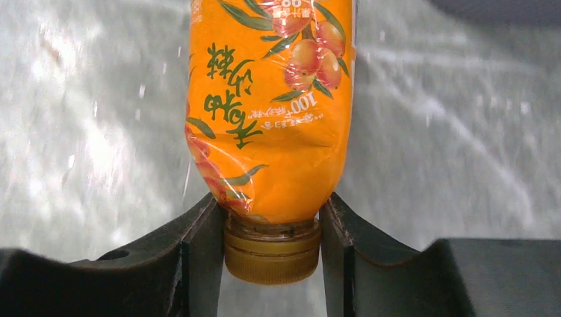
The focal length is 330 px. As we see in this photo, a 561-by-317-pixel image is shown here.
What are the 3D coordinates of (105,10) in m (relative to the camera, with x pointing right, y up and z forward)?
(-0.081, 0.069, 0.151)

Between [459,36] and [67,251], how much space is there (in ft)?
0.744

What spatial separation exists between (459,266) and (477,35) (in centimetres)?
19.2

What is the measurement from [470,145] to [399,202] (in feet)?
0.175

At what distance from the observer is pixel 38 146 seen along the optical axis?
14.6cm

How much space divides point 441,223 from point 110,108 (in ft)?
0.582

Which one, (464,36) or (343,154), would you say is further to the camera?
(464,36)

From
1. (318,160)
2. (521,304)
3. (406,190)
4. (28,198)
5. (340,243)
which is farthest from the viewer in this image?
(406,190)

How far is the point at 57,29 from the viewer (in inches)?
5.82

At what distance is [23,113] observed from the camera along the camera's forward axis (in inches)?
5.72

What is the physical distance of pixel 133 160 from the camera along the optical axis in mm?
151

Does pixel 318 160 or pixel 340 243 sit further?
pixel 318 160

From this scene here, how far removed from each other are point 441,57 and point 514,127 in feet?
0.196

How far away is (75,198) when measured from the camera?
14.8cm

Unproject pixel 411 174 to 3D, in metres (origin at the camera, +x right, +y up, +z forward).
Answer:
(0.070, -0.008, 0.172)

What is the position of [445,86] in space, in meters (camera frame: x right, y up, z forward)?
(0.091, 0.040, 0.176)

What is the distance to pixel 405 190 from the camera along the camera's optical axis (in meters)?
0.171

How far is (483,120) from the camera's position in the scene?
17.9 cm

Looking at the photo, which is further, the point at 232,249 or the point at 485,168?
the point at 485,168

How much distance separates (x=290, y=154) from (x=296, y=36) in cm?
3.7

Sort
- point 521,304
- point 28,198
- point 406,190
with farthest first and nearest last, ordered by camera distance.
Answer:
1. point 406,190
2. point 28,198
3. point 521,304

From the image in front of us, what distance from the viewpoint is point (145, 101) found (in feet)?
0.501

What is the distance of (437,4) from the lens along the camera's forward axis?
0.175 meters
